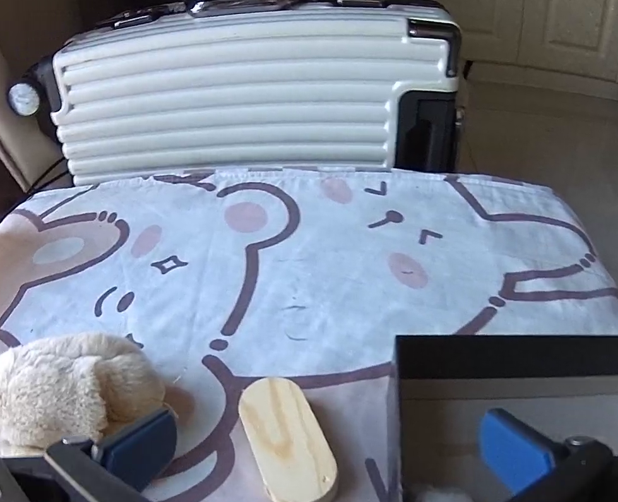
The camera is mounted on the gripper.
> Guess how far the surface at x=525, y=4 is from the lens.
approx. 109 cm
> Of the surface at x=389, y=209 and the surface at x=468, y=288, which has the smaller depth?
the surface at x=468, y=288
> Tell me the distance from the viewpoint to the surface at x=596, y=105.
approx. 118 cm
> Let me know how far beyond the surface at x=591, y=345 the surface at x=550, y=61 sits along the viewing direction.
approx. 92 cm
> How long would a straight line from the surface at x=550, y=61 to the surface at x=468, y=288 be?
approx. 115 cm
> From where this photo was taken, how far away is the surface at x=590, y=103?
approx. 118 cm
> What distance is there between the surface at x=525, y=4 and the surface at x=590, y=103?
approx. 35 cm
